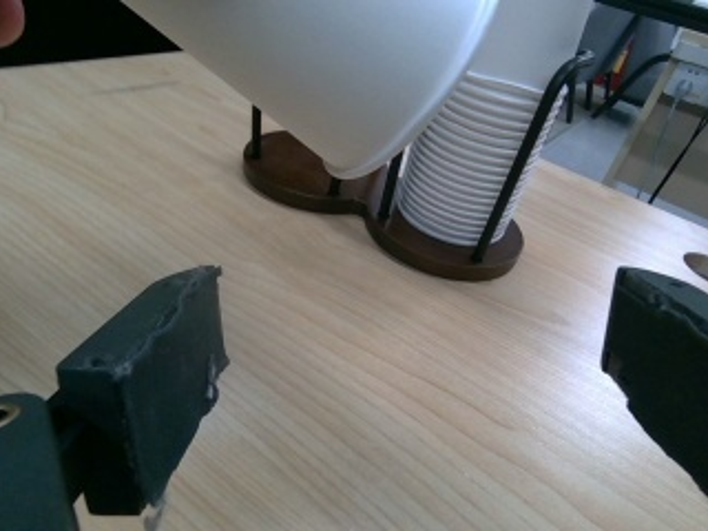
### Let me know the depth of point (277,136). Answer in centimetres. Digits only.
37.2

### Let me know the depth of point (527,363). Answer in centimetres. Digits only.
24.0

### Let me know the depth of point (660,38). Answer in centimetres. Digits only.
284.5

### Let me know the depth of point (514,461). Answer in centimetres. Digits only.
19.2

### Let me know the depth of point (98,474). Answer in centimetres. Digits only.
6.6

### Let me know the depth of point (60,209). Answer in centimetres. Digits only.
27.1

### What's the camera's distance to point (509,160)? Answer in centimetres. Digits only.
26.0

